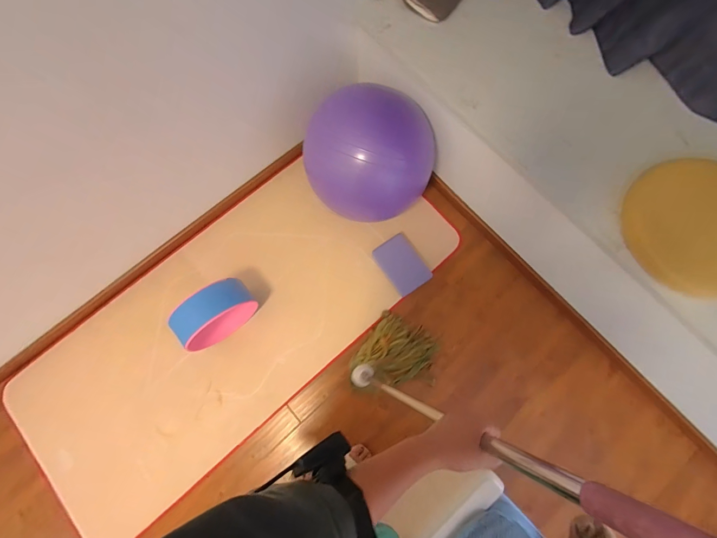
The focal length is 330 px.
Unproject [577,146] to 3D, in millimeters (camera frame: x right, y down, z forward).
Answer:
(707, -394, 1069)

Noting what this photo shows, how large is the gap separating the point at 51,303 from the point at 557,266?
80.66 inches

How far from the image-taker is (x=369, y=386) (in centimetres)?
122.0

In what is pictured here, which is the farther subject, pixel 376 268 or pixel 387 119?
pixel 376 268

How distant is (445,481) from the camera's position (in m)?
0.808

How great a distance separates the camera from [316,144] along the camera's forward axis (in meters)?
1.144

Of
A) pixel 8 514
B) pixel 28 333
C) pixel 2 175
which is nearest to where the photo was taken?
pixel 2 175

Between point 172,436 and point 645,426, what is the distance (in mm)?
1761

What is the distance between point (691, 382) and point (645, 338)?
17.8cm

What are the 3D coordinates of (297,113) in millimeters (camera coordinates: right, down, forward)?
(-316, -809, 1721)

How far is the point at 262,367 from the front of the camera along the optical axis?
1273 mm

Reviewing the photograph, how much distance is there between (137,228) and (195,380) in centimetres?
83.1

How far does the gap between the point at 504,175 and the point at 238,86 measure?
1.221m

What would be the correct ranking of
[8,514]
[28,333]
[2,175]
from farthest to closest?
[28,333]
[8,514]
[2,175]

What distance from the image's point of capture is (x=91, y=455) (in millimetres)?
1218

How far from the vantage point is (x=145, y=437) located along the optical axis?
1.214m

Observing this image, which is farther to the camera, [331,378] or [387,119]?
[331,378]

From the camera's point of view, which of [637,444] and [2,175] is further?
[637,444]

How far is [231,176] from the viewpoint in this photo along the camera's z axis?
1810 millimetres

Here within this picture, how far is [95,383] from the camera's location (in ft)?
4.116

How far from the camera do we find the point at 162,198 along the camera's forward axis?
163.4 centimetres

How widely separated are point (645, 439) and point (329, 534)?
147.9 centimetres

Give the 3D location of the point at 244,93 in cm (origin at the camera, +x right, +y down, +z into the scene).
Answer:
(-53.0, -81.8, 154.1)
